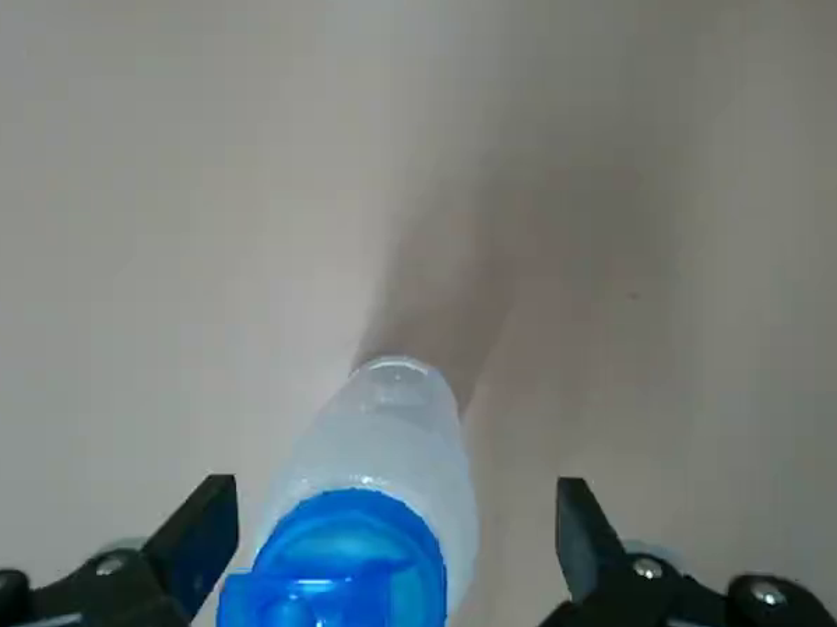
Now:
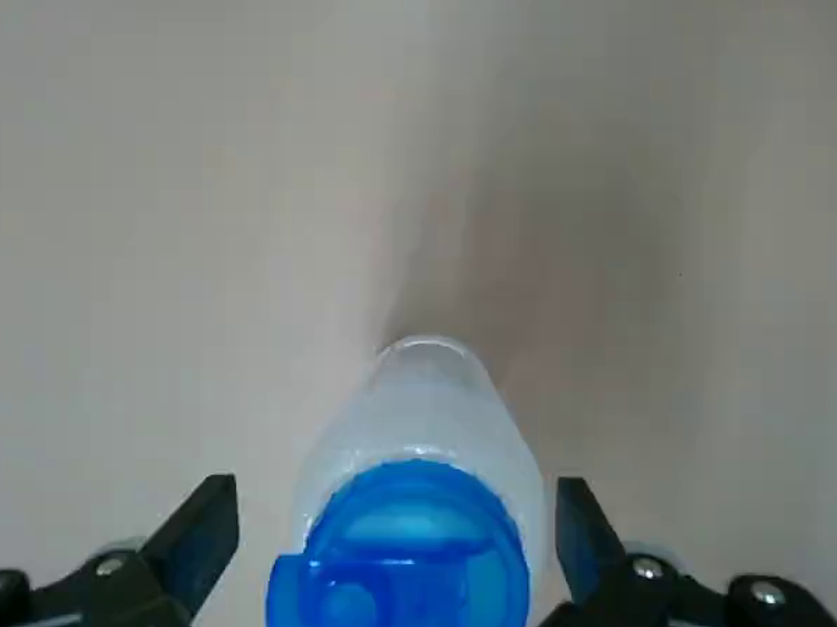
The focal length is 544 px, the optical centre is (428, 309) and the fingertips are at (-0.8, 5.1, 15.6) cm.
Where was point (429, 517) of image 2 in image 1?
[361, 539]
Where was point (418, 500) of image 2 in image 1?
[352, 524]
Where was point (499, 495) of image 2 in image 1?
[425, 518]
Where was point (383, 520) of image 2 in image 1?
[322, 542]
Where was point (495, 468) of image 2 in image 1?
[425, 494]
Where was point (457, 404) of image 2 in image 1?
[400, 435]
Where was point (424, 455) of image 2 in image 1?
[360, 484]
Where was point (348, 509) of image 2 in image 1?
[291, 533]
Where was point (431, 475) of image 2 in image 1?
[364, 502]
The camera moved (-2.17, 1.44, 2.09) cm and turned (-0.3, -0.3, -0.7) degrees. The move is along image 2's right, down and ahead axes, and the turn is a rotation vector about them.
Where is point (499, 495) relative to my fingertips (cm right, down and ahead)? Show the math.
Match in image 1: (425, 518)
Lens distortion: small
With the camera's turn undone = (425, 518) rotated by (0.3, 0.3, 0.7) degrees = (425, 515)
Parallax in x = 425 - 499 = -74 px
Pixels from centre = 425 - 428 = -3 px
Depth = (focal length · move right - pixels from centre · move ahead) / parallax = (544 · (-2.17) - (-3) · 2.09) / (-74) = (-1180.48 - (-6.27)) / (-74) = -1174.21 / (-74) = 15.9 cm
Right of the camera = (x - centre x) · depth / focal length = (499 - 428) · 15.9 / 544 = 2.1 cm
Down from the camera = (y - centre y) · depth / focal length = (495 - 309) · 15.9 / 544 = 5.4 cm
From the fingertips = (right, down, depth) - fingertips = (2.1, 5.4, 15.9) - (-0.8, 5.1, 15.6) = (2.9, 0.3, 0.3) cm
Between the fingers? maybe
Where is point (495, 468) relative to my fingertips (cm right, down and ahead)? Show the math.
Match in image 1: (425, 494)
Lens distortion: small
With the camera's turn undone = (425, 494) rotated by (0.3, 0.3, 0.7) degrees = (426, 491)
Parallax in x = 426 - 495 = -69 px
Pixels from centre = 426 - 428 = -2 px
Depth = (focal length · move right - pixels from centre · move ahead) / parallax = (544 · (-2.17) - (-2) · 2.09) / (-69) = (-1180.48 - (-4.18)) / (-69) = -1176.3 / (-69) = 17.0 cm
Right of the camera = (x - centre x) · depth / focal length = (495 - 428) · 17.0 / 544 = 2.1 cm
Down from the camera = (y - centre y) · depth / focal length = (468 - 309) · 17.0 / 544 = 5.0 cm
From the fingertips = (right, down, depth) - fingertips = (2.1, 5.0, 17.0) - (-0.8, 5.1, 15.6) = (2.9, -0.1, 1.4) cm
Between the fingers? no
